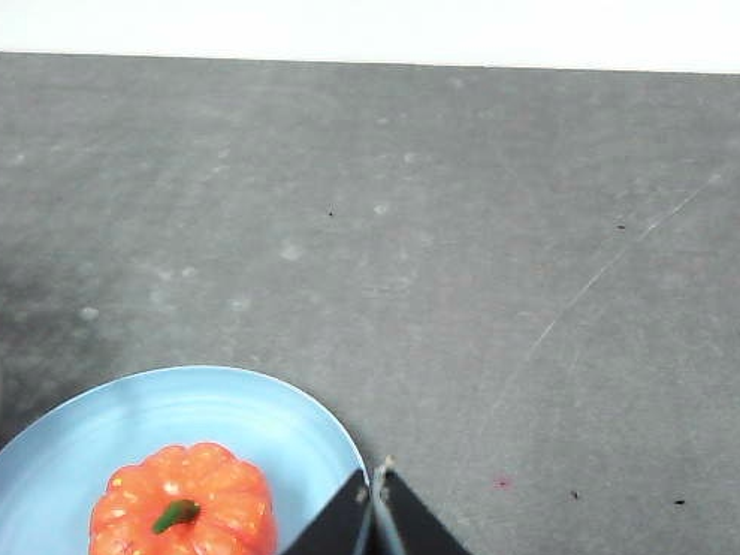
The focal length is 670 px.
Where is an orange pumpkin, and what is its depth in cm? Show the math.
Position in the image: (180, 522)
Edges: (90, 533), (274, 524)
Size in pixels = √((274 - 90)² + (533 - 524)²) = 184 px
Real size ≈ 7.5 cm
Distance from the camera = focal length × real size / size in pixels = 670 × 7.5 / 184 = 27.3 cm
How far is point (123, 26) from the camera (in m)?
0.726
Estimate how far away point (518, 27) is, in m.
0.686
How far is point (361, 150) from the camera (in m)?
0.595
